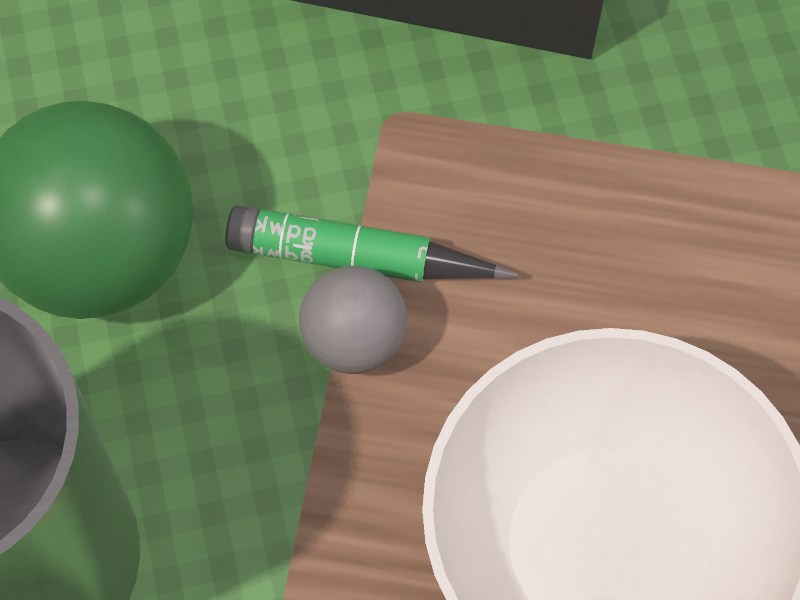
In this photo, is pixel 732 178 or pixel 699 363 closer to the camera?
pixel 699 363

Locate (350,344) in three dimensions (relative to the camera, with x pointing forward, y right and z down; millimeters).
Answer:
(540, -15, 13)

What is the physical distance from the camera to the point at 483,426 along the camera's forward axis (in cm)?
53.4

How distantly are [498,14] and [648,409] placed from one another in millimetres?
146

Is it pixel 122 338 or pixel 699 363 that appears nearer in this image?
pixel 699 363

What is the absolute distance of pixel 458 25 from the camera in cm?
61.2

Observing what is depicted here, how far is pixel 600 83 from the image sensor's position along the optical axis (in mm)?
609

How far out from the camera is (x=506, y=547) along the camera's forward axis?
21.19 inches

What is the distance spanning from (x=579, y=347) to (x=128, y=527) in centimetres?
14.2

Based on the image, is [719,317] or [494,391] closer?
[494,391]

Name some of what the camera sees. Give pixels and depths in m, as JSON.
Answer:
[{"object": "ball", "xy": [89, 209], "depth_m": 0.520}]

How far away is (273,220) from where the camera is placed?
572mm

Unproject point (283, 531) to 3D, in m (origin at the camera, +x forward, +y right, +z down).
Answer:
(0.545, -0.035, 0.070)

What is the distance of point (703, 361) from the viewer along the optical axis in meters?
0.528

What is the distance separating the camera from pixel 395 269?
0.569 m

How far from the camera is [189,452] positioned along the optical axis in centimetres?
55.6

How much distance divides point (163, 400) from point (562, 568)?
0.134 m

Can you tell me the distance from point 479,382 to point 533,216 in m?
0.084
